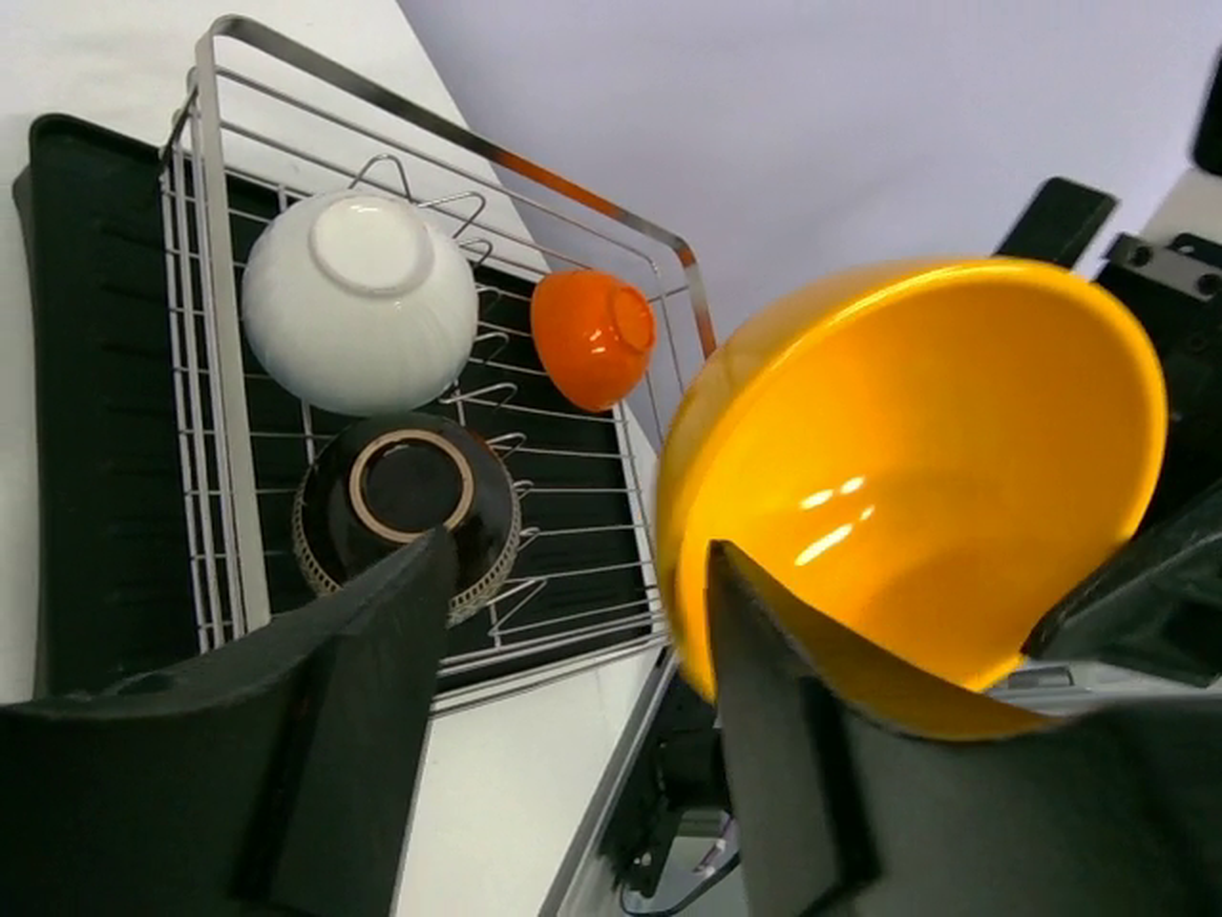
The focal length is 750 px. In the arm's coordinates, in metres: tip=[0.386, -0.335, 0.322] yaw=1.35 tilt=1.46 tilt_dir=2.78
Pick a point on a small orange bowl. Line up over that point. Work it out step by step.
Small orange bowl: at (594, 339)
Going straight down, the gripper lands at: (79, 706)
Offset right in the picture ≈ 0.225 m
Offset up in the picture ≈ 0.290 m
Picture right, in the arm's axes = (cos(yaw), sin(yaw)) = (cos(1.35), sin(1.35)) = (0.219, 0.976)
Picture up, in the arm's axes = (-sin(yaw), cos(yaw)) = (-0.976, 0.219)
Move = offset right × picture right + offset up × picture up = 0.225 × (0.219, 0.976) + 0.290 × (-0.976, 0.219) = (-0.234, 0.283) m
New position = tip + move = (0.386, -0.335) + (-0.234, 0.283) = (0.152, -0.052) m
Distance to move = √((-0.234)² + 0.283²) = 0.367 m
Lined up already (within 0.02 m)? 0.367 ≥ 0.02, so no
